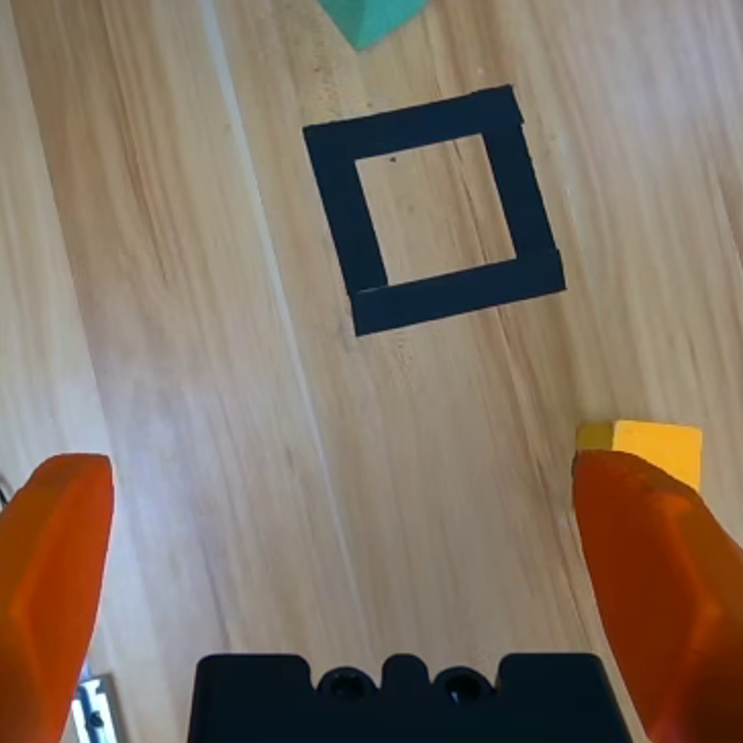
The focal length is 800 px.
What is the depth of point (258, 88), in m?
0.37
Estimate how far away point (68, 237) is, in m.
0.36
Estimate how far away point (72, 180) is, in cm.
36.4
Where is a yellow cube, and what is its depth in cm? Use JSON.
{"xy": [670, 448], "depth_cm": 33.2}
